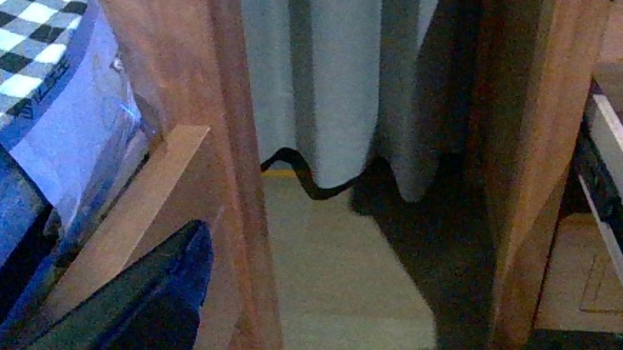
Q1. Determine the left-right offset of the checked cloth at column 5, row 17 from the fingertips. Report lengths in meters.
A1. 0.180 meters to the left to line up with the checked cloth at column 5, row 17.

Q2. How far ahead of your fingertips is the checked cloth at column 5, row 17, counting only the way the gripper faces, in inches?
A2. About 6.7 inches along the axis.

